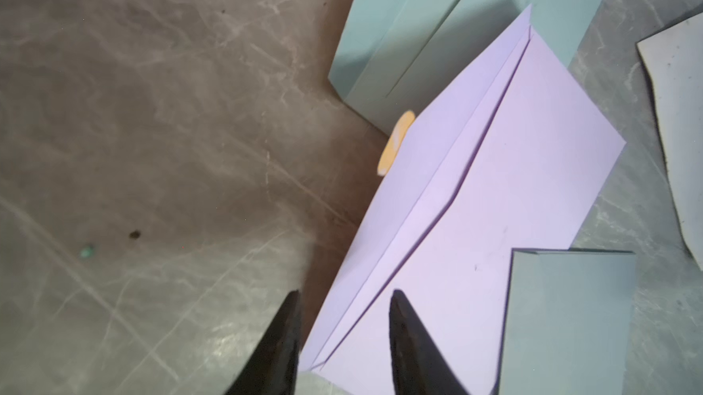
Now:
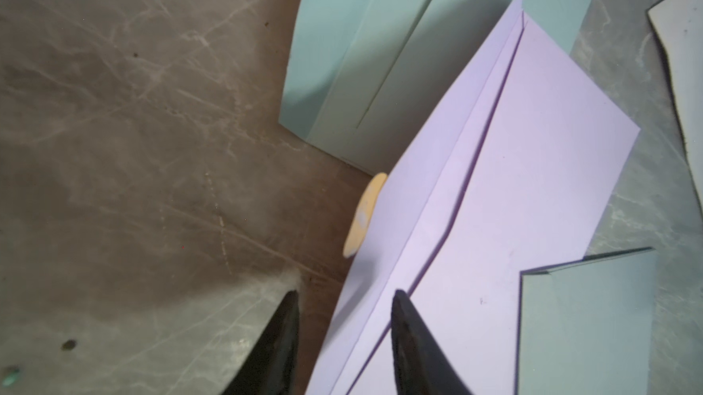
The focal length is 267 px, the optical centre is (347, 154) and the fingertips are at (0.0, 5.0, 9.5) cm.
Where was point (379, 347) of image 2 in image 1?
[380, 294]
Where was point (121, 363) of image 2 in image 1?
[172, 259]
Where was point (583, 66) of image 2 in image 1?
[578, 80]
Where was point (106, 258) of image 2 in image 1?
[175, 168]
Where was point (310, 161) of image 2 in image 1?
[345, 119]
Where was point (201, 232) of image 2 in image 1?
[251, 161]
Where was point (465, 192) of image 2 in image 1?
[469, 169]
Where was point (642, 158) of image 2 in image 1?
[627, 169]
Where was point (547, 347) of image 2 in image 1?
[531, 324]
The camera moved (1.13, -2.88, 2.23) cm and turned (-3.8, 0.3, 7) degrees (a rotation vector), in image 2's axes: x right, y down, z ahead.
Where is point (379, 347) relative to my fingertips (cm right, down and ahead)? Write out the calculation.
In image 1: (380, 294)
Lens distortion: small
Corrected for the turn = (380, 294) rotated by (3.8, -0.3, -7) degrees = (393, 267)
Shift in y = 267 - 347 = -80 px
Pixels from centre = 267 - 154 = 113 px
Depth = (focal length * move down - pixels from centre * move ahead) / shift = (267 * (-2.88) - 113 * 2.23) / (-80) = (-768.96 - 251.99) / (-80) = -1020.95 / (-80) = 12.8 cm
Right of the camera ~ 1.5 cm
Down from the camera ~ 8.7 cm
From the fingertips = (right, down, depth) - fingertips = (1.5, 8.7, 12.8) - (0.0, 5.0, 9.5) = (1.5, 3.7, 3.3) cm
Between the fingers? no
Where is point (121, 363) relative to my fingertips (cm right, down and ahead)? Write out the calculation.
In image 1: (172, 259)
Lens distortion: small
Corrected for the turn = (172, 259) rotated by (3.8, -0.3, -7) degrees = (187, 259)
Shift in y = 259 - 363 = -104 px
Pixels from centre = 259 - 154 = 105 px
Depth = (focal length * move down - pixels from centre * move ahead) / shift = (267 * (-2.88) - 105 * 2.23) / (-104) = (-768.96 - 234.15) / (-104) = -1003.11 / (-104) = 9.6 cm
Right of the camera ~ -8.2 cm
Down from the camera ~ 7.1 cm
From the fingertips = (right, down, depth) - fingertips = (-8.2, 7.1, 9.6) - (0.0, 5.0, 9.5) = (-8.2, 2.1, 0.1) cm
Between the fingers? no
